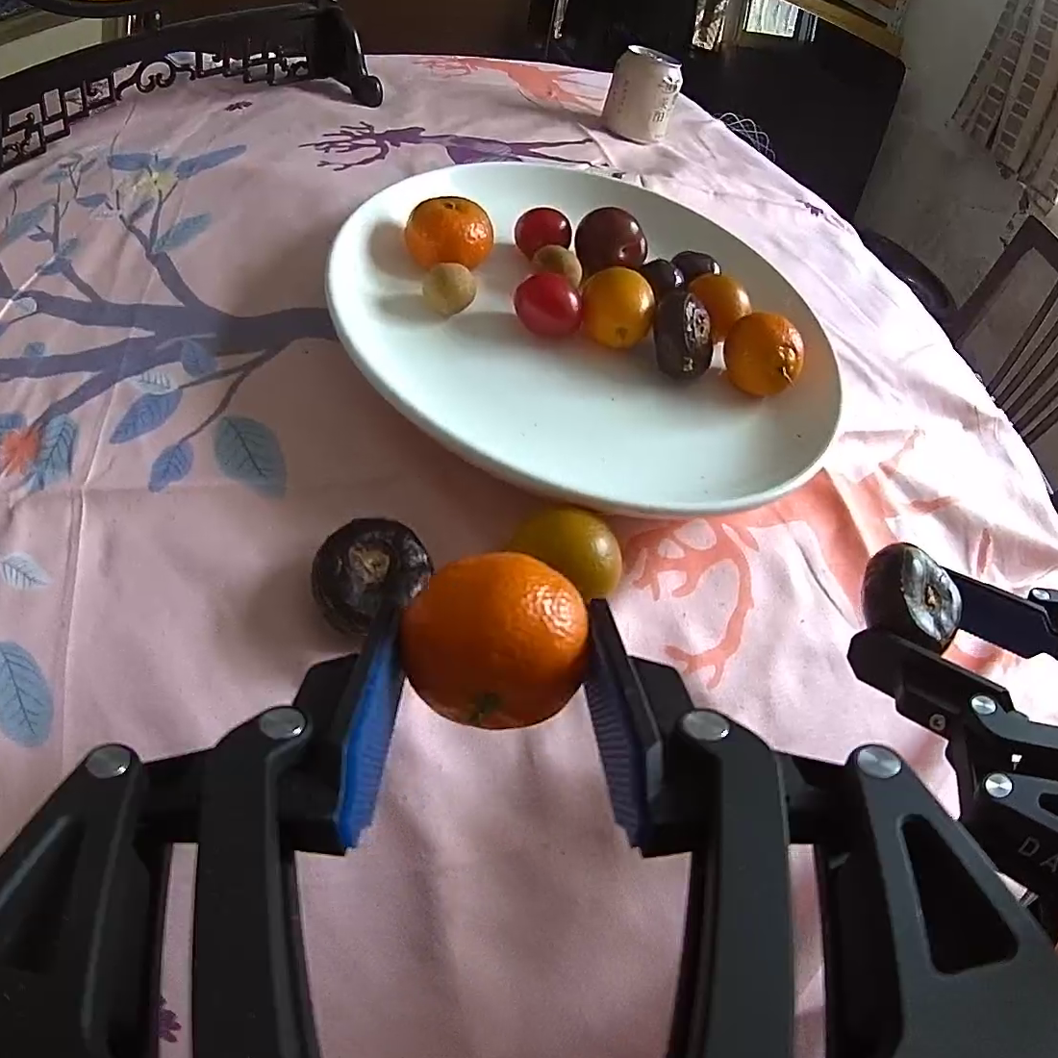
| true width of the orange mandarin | 35 mm |
